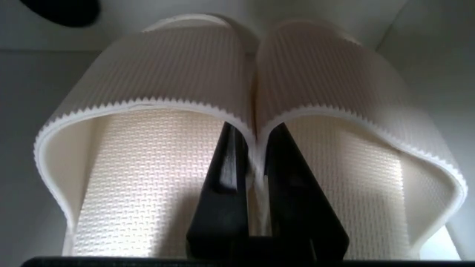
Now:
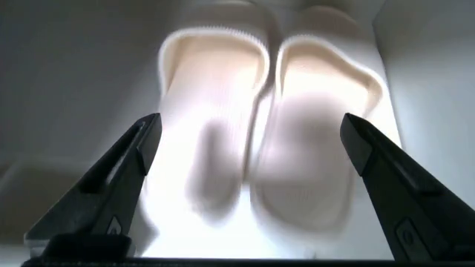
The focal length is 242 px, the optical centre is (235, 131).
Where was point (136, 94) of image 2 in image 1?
[39, 241]
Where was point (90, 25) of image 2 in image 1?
out of view
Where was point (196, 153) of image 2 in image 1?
out of view
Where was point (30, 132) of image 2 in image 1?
out of view
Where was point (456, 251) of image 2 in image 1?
on the gripper
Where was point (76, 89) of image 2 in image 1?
out of view
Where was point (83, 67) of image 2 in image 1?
out of view
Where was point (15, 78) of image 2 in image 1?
out of view
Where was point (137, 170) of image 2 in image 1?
on the gripper
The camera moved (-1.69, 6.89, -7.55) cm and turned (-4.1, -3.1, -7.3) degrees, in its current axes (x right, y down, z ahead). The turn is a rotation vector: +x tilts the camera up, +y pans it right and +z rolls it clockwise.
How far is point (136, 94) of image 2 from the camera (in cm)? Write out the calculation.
In image 1: (39, 241)
Lens distortion: small
Without the rotation = (39, 241) rotated by (4.1, 3.1, 7.3) degrees = (54, 194)
Parallax in y = 194 − 94 = 100 px
Pixels from centre = 194 − 131 = 63 px
Depth = (focal length × move down − pixels from centre × move ahead) ÷ parallax = (242 × 6.89 − 63 × (-7.55)) ÷ 100 = (1667.38 − (-475.65)) ÷ 100 = 2143.03 ÷ 100 = 21.4 cm
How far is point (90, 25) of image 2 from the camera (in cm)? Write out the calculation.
In image 1: out of view, so can't triangulate
Depth by eye ≈ 24.6 cm
